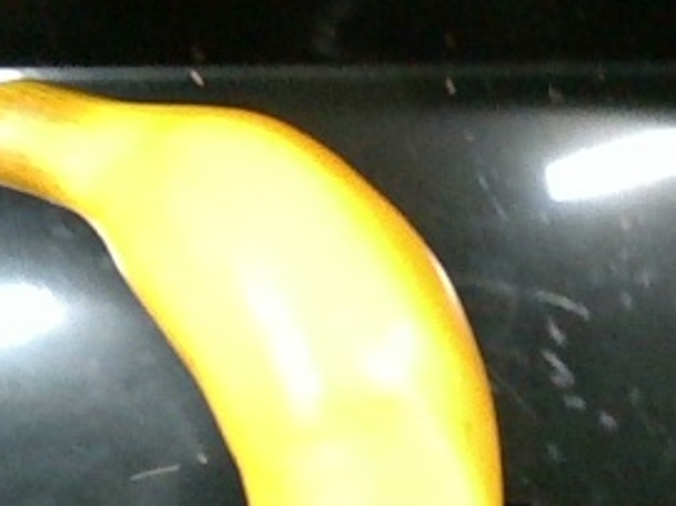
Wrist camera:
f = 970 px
Taking depth into account, pixel (205, 170) and the banana at pixel (323, 377) are 1.3 in apart.
Taking depth into account, pixel (280, 410) and pixel (555, 412) are 2.5 in apart.
Taking depth into account, pixel (263, 325) and pixel (233, 85) are 2.6 in apart.
Taking depth into account, pixel (410, 482) and pixel (188, 305) are 1.5 in apart.
From where the picture was taken, the banana at pixel (323, 377) is about 5.0 in away.
From where the picture was taken, pixel (555, 412) is about 6.7 in away.
The estimated depth of pixel (188, 305) from the camera is 5.3 in.
In camera coordinates, pixel (205, 170) has a depth of 5.3 in.
